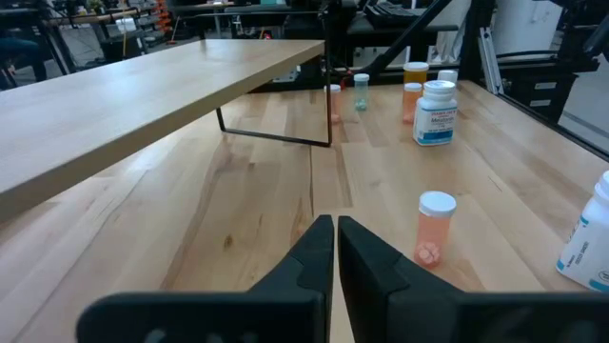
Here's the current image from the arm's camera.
If you pan a magnifier downward starting at the photo's top edge, which of the pink vial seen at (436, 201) or the bottle seen at (436, 105) does it pass over first? the bottle
After exchanging the positions of the bottle seen at (436, 105) and the pink vial, would the camera see the pink vial as the more distant of the two? yes
